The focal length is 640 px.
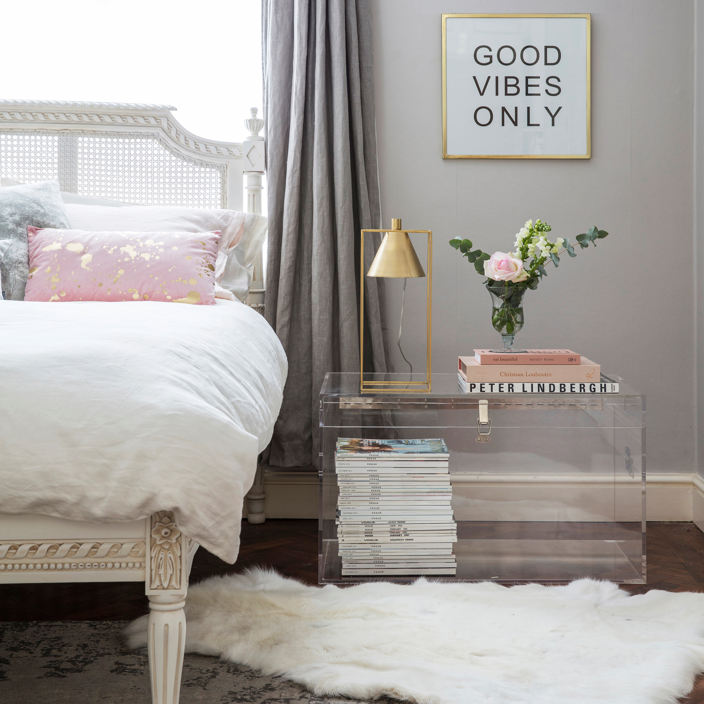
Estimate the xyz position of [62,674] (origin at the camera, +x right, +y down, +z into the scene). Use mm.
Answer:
(-566, 631, 1251)

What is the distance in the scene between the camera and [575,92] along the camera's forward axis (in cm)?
223

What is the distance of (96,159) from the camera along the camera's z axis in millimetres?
2342

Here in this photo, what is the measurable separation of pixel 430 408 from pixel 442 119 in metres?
1.12

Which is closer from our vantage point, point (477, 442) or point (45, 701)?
point (45, 701)

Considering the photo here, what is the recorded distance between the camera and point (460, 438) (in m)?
1.77

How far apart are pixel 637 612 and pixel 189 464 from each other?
1179mm

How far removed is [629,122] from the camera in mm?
2244

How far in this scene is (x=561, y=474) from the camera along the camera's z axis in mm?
1848

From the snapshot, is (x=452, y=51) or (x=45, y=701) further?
(x=452, y=51)

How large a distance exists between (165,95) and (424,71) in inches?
38.2

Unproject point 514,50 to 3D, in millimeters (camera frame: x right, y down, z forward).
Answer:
(563, -1046, 2223)

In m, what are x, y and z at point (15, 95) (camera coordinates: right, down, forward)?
(-1.26, -0.96, 2.39)

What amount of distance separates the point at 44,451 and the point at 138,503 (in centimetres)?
14

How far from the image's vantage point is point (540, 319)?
7.61 ft

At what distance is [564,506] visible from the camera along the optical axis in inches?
72.6

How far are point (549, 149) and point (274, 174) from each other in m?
0.97

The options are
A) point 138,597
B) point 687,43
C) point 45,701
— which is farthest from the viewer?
point 687,43

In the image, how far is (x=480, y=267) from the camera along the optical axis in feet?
6.08

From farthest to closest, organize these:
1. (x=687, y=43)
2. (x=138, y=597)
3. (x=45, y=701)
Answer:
(x=687, y=43), (x=138, y=597), (x=45, y=701)

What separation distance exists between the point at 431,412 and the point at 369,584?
1.57 feet

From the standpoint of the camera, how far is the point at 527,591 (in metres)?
1.62
